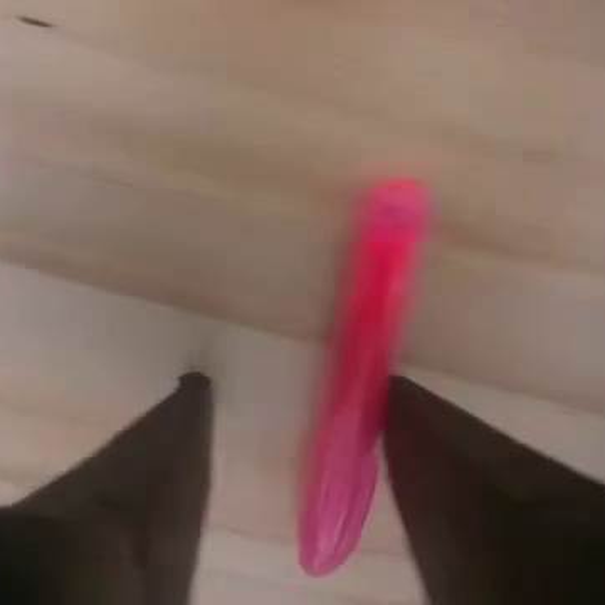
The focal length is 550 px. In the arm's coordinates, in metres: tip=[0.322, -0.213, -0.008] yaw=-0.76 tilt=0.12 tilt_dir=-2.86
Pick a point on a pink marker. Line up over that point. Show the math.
Pink marker: at (363, 370)
Spot straight below the gripper: (301, 397)
Error right in the image ~ 0.012 m
Error up in the image ~ 0.010 m
Image right, in the arm's axes = (cos(yaw), sin(yaw)) = (cos(-0.76), sin(-0.76)) = (0.725, -0.689)
Image up, in the arm's axes = (-sin(yaw), cos(yaw)) = (0.689, 0.725)
Move = error right * image right + error up * image up = 0.012 * (0.725, -0.689) + 0.010 * (0.689, 0.725) = (0.016, -0.001) m
Goal = tip + move = (0.322, -0.213) + (0.016, -0.001) = (0.338, -0.214) m
Distance to move = sqrt(0.016**2 + (-0.001)**2) = 0.016 m
Lined up already (within 0.02 m)? 0.016 < 0.02, so yes
